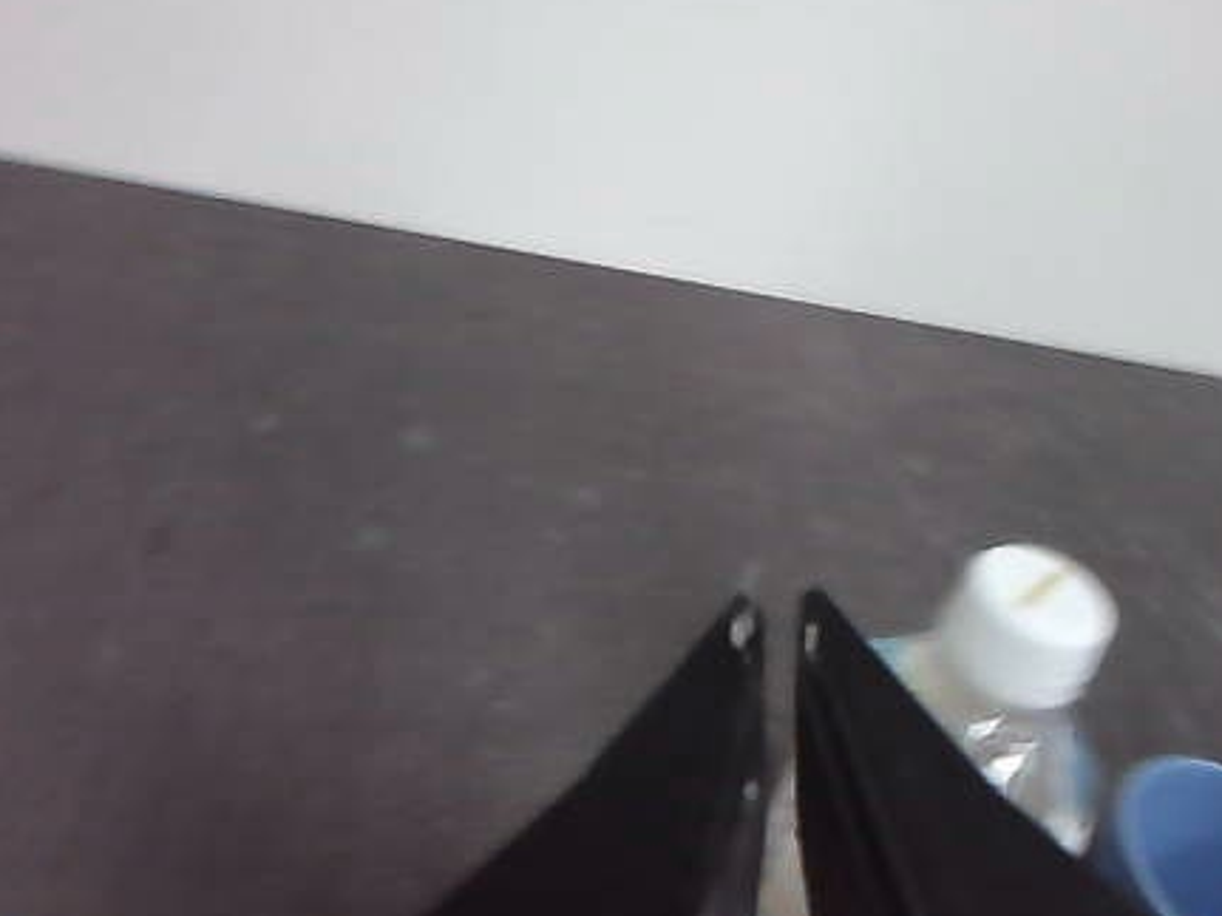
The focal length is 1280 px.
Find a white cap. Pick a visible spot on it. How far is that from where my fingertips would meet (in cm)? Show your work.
Where the fingertips would meet: at (791, 634), depth ≈ 12.3 cm
White cap: at (1027, 622), depth ≈ 25.8 cm
Ahead = object depth - fingertip depth = 25.8 - 12.3 = 13.5 cm
Right of the fingertips ≈ 4.8 cm
Down from the fingertips ≈ 3.0 cm
Distance = sqrt(ahead^2 + right^2 + down^2) = sqrt(13.5^2 + 4.8^2 + 3.0^2) = 14.6 cm
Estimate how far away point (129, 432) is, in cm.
52.3
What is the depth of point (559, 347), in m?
0.683
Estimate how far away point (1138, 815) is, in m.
0.379
